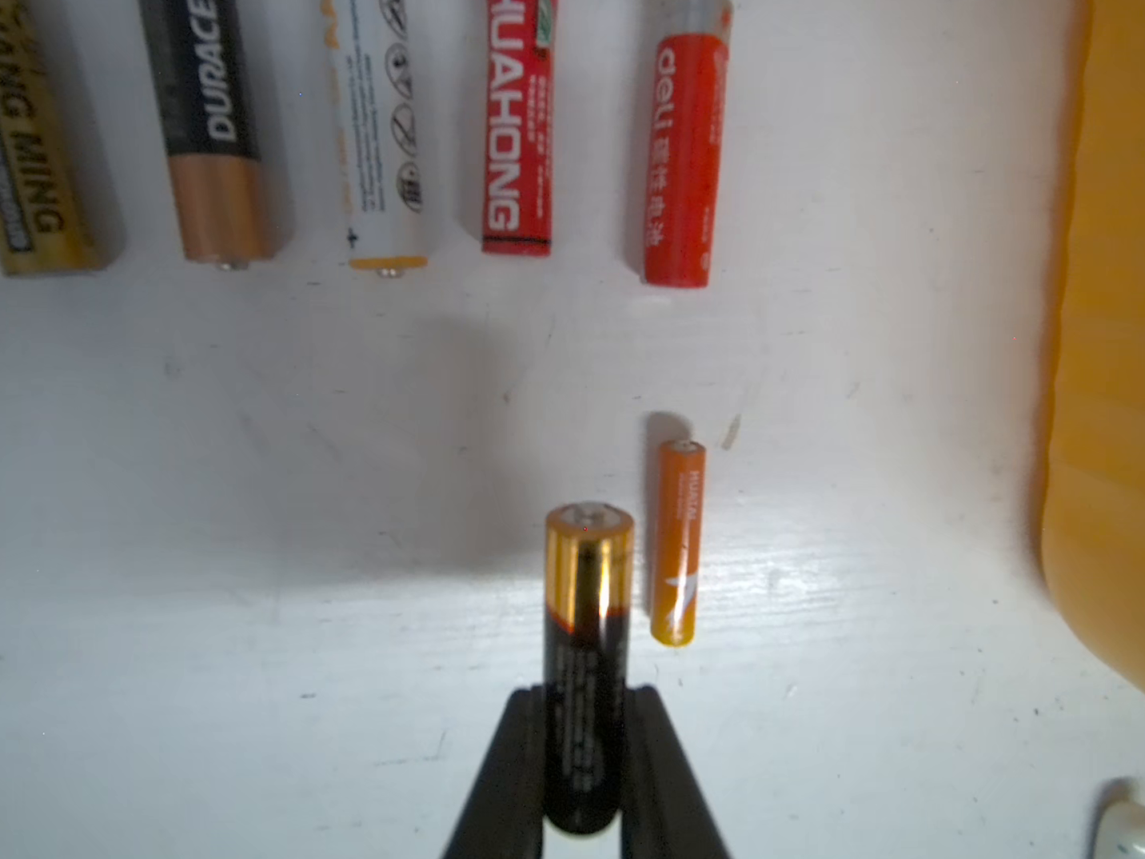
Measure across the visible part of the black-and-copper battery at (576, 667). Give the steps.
Physical size ≈ 1.2 cm
Endpoints: (545, 667), (625, 669)
Size in pixels = √((625 − 545)² + (669 − 667)²) = 80 px
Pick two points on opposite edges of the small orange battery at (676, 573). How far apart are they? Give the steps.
Physical size ≈ 4.3 cm
Endpoints: (673, 645), (682, 441)
Size in pixels = √((682 − 673)² + (645 − 441)²) = 204 px
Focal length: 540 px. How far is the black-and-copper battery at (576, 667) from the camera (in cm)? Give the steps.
Depth = focal length × physical size ÷ size in pixels = 540 × 1.2 ÷ 80 = 8.1 cm
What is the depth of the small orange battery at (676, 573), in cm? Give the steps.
Depth = focal length × physical size ÷ size in pixels = 540 × 4.3 ÷ 204 = 11.4 cm
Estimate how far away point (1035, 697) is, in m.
0.146
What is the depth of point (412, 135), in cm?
9.5
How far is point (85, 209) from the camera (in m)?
0.098
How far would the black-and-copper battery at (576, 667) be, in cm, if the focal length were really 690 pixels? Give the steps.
Depth = focal length × physical size ÷ size in pixels = 690 × 1.2 ÷ 80 = 10.3 cm
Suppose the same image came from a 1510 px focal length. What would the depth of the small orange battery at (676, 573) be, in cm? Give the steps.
Depth = focal length × physical size ÷ size in pixels = 1510 × 4.3 ÷ 204 = 31.8 cm
